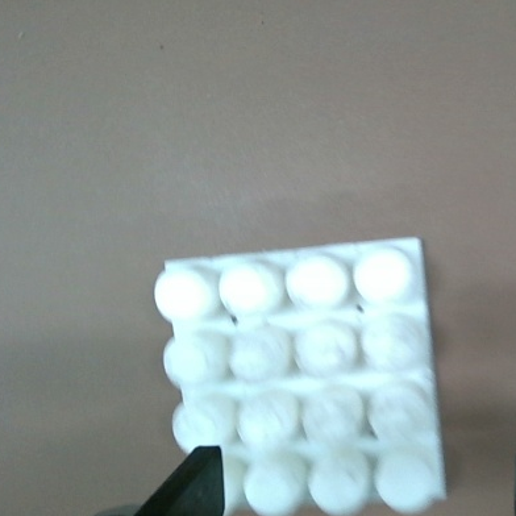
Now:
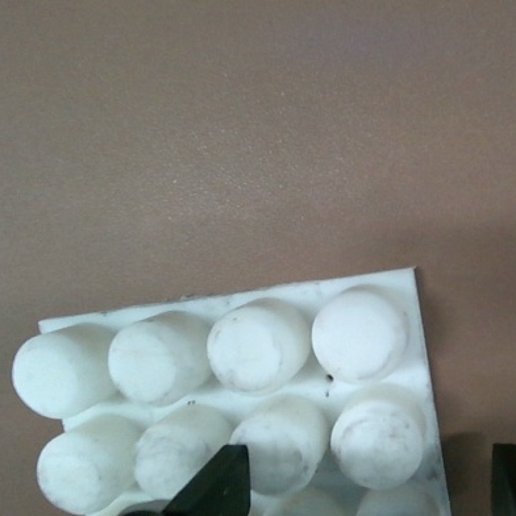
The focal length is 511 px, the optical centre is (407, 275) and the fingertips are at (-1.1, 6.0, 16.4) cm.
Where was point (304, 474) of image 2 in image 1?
[343, 365]
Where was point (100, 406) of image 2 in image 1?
[207, 321]
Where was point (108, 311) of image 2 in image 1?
[214, 257]
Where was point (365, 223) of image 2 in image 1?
[390, 209]
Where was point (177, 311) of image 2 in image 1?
[262, 258]
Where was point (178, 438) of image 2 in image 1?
[263, 340]
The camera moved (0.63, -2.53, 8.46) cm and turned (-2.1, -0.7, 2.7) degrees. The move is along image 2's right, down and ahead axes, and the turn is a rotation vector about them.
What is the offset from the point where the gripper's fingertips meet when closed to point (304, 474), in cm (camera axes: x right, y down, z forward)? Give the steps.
Match in image 1: (343, 365)
Lens distortion: small
Without the rotation = (343, 365) rotated by (2.1, 0.7, -2.7) degrees = (354, 348)
Shift in y = 348 - 474 = -126 px
Pixels from centre = 348 - 275 = 73 px
Depth = (focal length · move down - pixels from centre · move ahead) / shift = (511 · (-2.53) - 73 · 8.46) / (-126) = (-1292.83 - 617.58) / (-126) = -1910.41 / (-126) = 15.2 cm
Right of the camera = (x - centre x) · depth / focal length = (304 - 407) · 15.2 / 511 = -3.1 cm
Down from the camera = (y - centre y) · depth / focal length = (474 - 275) · 15.2 / 511 = 5.9 cm
Offset = (right, down, depth) - fingertips = (-3.1, 5.9, 15.2) - (-1.1, 6.0, 16.4) = (-2.0, -0.1, -1.2) cm
Is that point where the fingertips would close? maybe
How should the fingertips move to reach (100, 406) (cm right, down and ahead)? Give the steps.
Match in image 1: (207, 321)
Lens distortion: small
Without the rotation = (207, 321) rotated by (2.1, 0.7, -2.7) degrees = (217, 311)
Shift in x = 217 - 100 = 117 px
Pixels from centre = 217 - 407 = -190 px
Depth = (focal length · move right - pixels from centre · move ahead) / shift = (511 · 0.63 - (-190) · 8.46) / 117 = (321.93 - (-1607.4)) / 117 = 1929.33 / 117 = 16.5 cm
Right of the camera = (x - centre x) · depth / focal length = (100 - 407) · 16.5 / 511 = -9.9 cm
Down from the camera = (y - centre y) · depth / focal length = (406 - 275) · 16.5 / 511 = 4.2 cm
Offset = (right, down, depth) - fingertips = (-9.9, 4.2, 16.5) - (-1.1, 6.0, 16.4) = (-8.8, -1.8, 0.1) cm
Is that point where the fingertips would close? no
